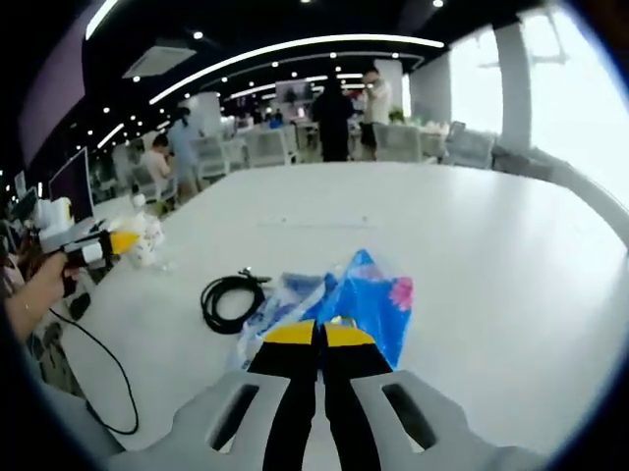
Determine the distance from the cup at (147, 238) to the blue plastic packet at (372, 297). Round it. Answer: 0.44 m
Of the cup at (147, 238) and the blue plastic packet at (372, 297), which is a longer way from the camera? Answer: The cup
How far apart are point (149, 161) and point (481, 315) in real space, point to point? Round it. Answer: 2.85 m
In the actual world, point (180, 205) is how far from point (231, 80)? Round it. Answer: 4.10 m
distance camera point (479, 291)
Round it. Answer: 0.25 m
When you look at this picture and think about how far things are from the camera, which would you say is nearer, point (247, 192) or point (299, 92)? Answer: Point (247, 192)
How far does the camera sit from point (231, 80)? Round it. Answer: 4.12 m
